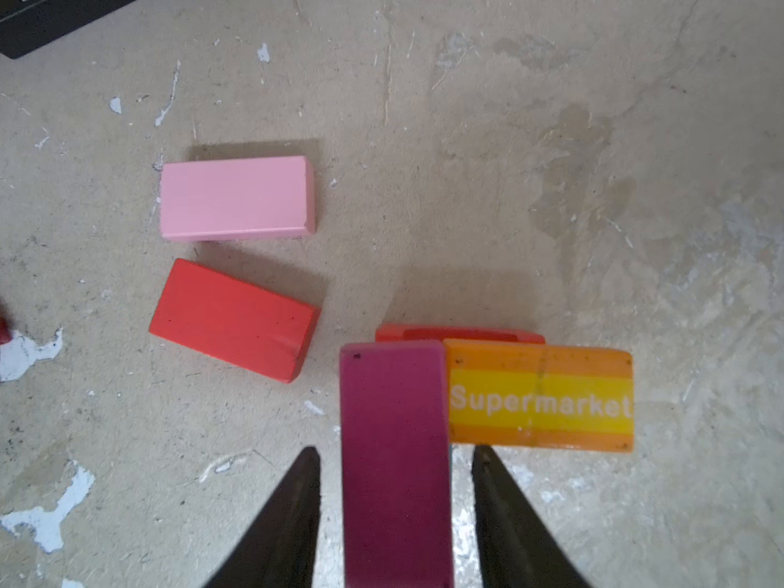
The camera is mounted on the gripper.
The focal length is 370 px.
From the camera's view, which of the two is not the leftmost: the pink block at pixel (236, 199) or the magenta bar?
the magenta bar
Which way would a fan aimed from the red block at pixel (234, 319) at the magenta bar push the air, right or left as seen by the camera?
right
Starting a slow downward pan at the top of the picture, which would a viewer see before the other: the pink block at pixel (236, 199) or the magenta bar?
the pink block
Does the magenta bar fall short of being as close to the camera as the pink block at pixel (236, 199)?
no
